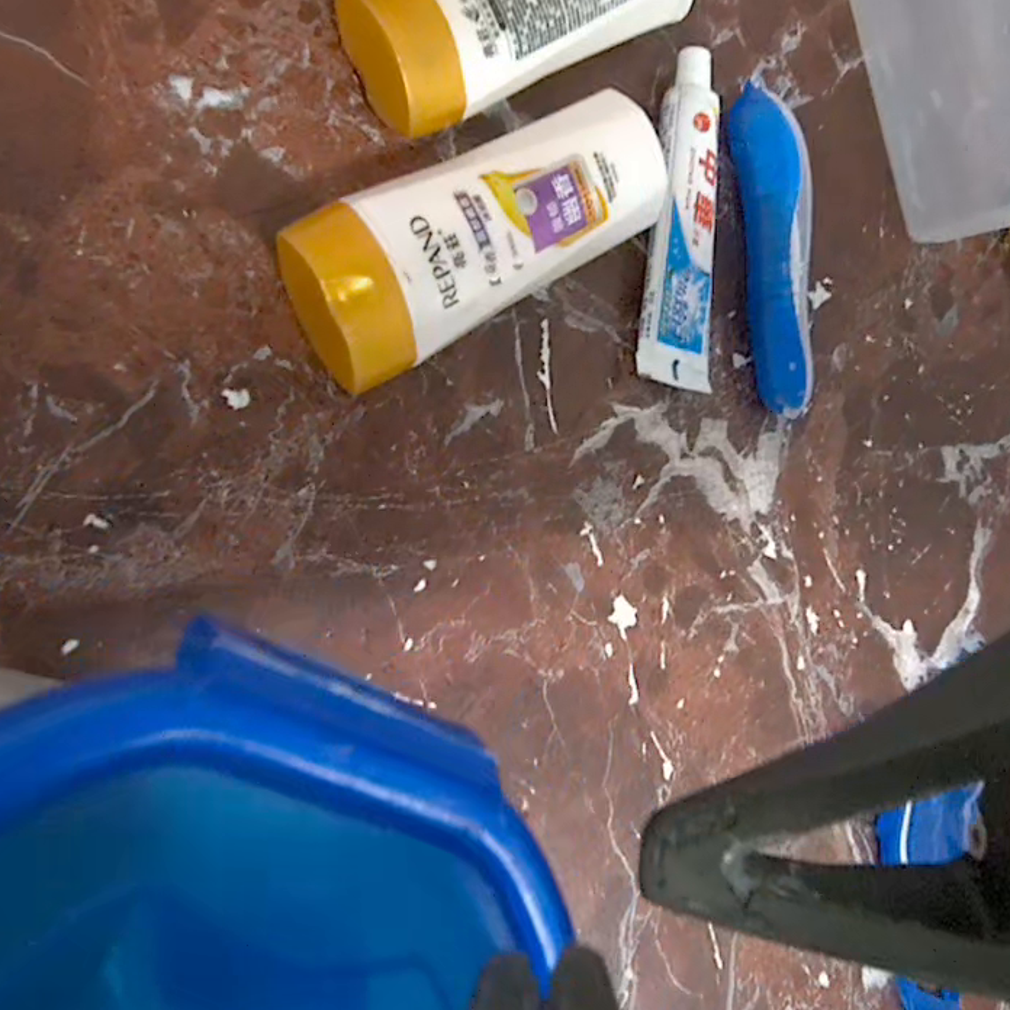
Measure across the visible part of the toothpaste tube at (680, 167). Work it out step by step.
True size ≈ 10.7 cm
Endpoints: (673, 385), (685, 48)
Apparent size = √((685 - 673)² + (385 - 48)²) = 337 px
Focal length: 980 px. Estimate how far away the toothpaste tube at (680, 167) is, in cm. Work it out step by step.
Depth = focal length · true size / apparent size = 980 · 10.7 / 337 = 31.1 cm
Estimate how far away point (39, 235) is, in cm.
22.1
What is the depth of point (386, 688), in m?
0.252
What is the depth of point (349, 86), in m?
0.268
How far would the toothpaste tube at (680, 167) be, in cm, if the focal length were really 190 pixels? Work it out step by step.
Depth = focal length · true size / apparent size = 190 · 10.7 / 337 = 6.0 cm
